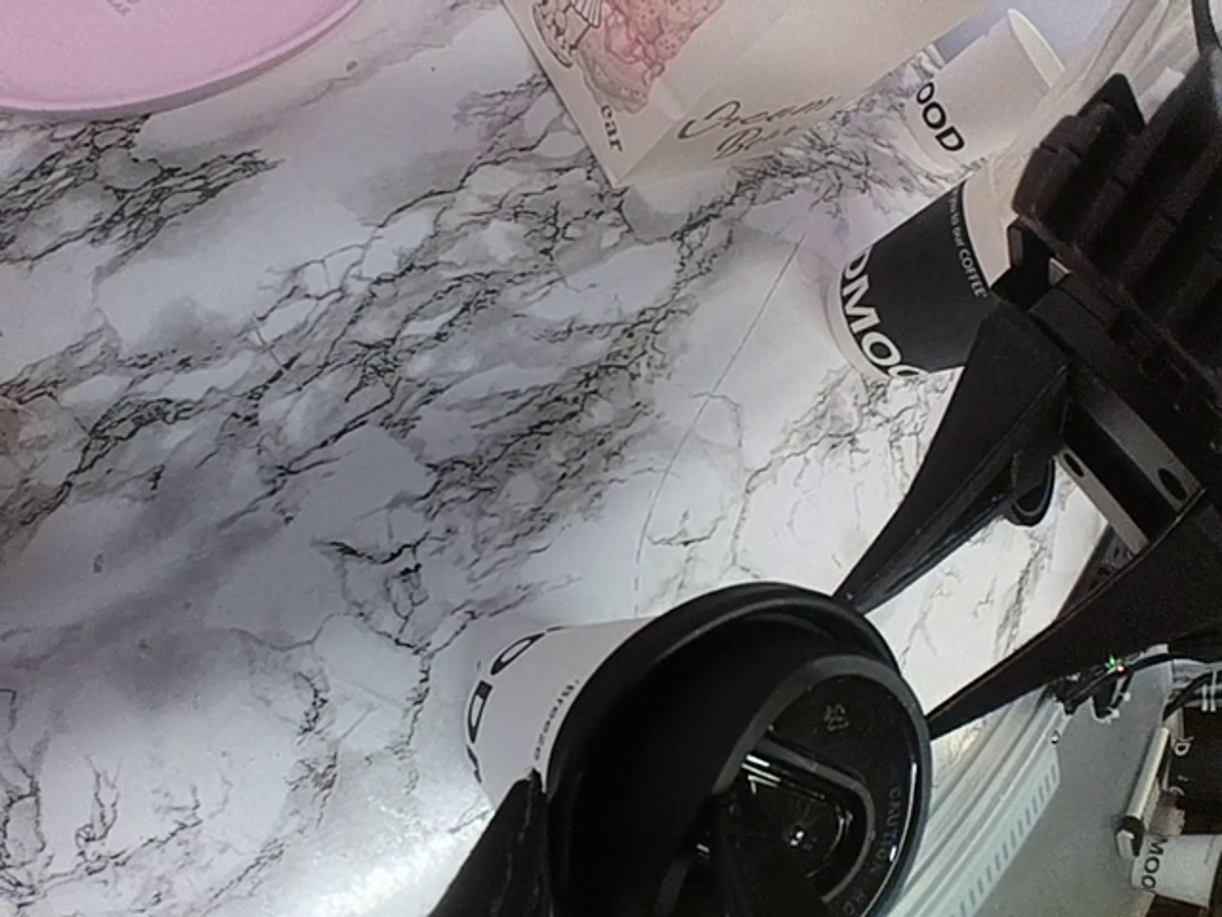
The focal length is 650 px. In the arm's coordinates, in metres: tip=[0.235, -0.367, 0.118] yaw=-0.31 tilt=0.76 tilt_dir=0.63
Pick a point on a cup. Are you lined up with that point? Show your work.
Cup: pixel (965, 115)
Spot straight below the gripper: (629, 806)
Offset right in the picture: about 0.301 m
Offset up in the picture: about 0.323 m
Picture right, in the arm's axes = (cos(yaw), sin(yaw)) = (cos(-0.31), sin(-0.31)) = (0.952, -0.305)
Picture up, in the arm's axes = (-sin(yaw), cos(yaw)) = (0.305, 0.952)
Move = offset right * picture right + offset up * picture up = 0.301 * (0.952, -0.305) + 0.323 * (0.305, 0.952) = (0.385, 0.216) m
Goal = tip + move = (0.235, -0.367) + (0.385, 0.216) = (0.620, -0.151) m
Distance to move = sqrt(0.385^2 + 0.216^2) = 0.441 m
Lined up (within 0.02 m)? 0.441 >= 0.02, so no
